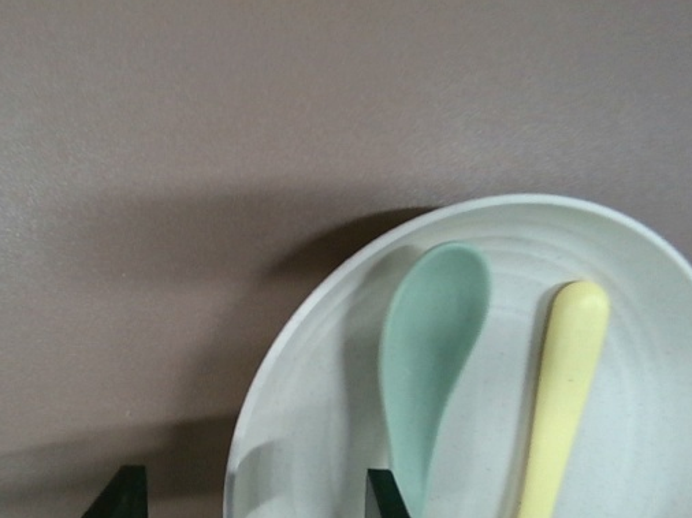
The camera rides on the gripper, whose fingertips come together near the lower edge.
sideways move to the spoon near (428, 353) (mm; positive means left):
-58
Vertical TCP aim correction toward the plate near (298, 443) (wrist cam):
up
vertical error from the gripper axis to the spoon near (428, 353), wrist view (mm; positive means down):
-46
